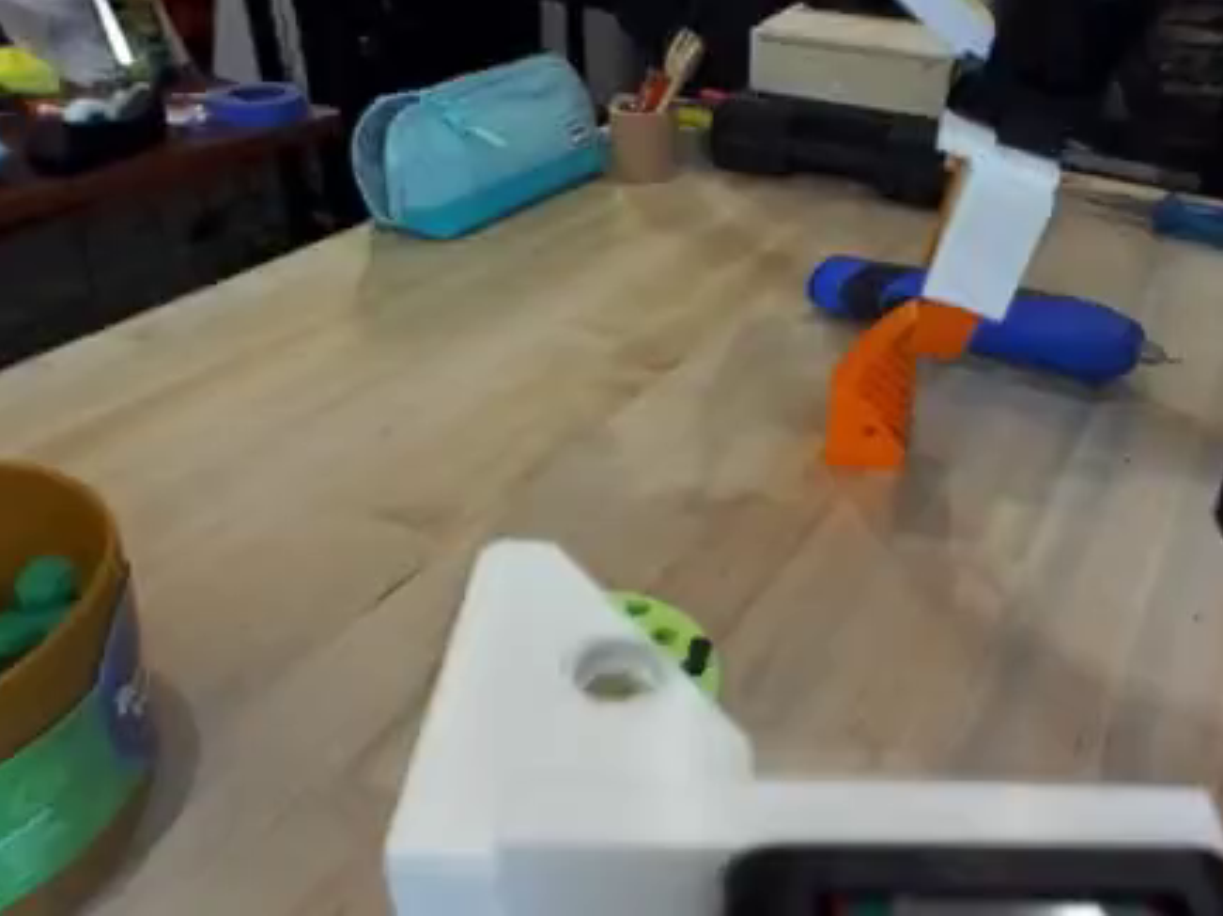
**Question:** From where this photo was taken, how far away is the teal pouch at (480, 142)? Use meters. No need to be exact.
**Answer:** 0.77 meters

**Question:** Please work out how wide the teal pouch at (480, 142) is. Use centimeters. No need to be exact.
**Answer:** 10 centimeters

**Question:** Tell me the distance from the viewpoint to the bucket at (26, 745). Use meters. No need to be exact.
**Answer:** 0.28 meters

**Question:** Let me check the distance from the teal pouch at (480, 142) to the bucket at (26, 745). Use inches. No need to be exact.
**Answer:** 23 inches

